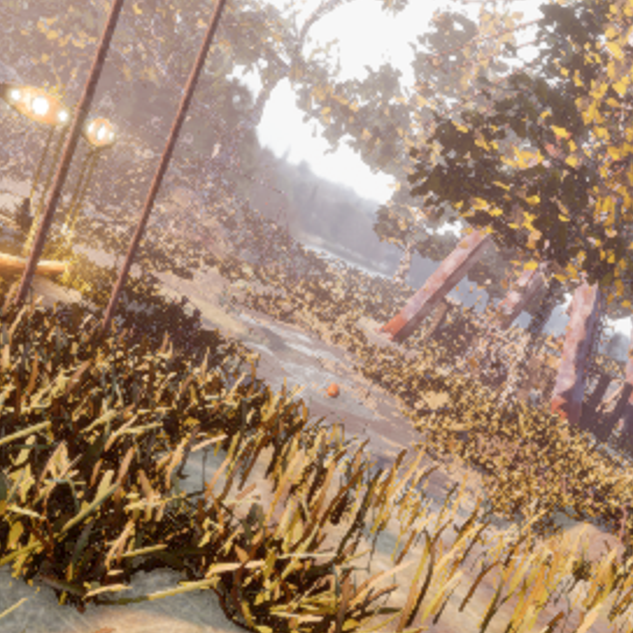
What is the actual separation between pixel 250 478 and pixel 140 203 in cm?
5383

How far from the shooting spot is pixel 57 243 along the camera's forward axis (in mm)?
21942

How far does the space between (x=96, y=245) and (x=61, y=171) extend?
22.6m

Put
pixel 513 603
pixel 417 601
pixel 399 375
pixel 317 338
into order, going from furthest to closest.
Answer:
pixel 317 338 > pixel 399 375 > pixel 513 603 > pixel 417 601

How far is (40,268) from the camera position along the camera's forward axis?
1947 cm

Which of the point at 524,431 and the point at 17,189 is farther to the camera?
the point at 17,189

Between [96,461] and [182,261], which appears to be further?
[182,261]

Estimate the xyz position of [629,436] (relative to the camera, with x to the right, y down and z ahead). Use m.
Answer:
(19.69, 7.57, 44.41)

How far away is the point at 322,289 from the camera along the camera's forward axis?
175ft

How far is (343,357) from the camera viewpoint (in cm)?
3755

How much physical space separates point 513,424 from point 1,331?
71.8ft

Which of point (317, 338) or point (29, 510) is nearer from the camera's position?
point (29, 510)

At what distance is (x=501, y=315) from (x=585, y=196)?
24.0 meters

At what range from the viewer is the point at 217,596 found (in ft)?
24.0

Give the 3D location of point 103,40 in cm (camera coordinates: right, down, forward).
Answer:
(-313, -404, 1243)

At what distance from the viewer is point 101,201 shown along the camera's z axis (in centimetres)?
5495

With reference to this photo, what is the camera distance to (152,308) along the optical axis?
2503cm

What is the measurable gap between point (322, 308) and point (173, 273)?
13.9 m

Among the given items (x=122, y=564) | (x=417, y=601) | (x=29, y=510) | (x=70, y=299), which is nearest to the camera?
(x=29, y=510)

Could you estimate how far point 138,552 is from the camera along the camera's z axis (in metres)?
6.63

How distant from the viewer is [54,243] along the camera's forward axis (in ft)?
74.2

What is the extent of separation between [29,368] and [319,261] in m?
64.4

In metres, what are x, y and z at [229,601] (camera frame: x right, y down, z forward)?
(-0.87, 2.90, 7.29)
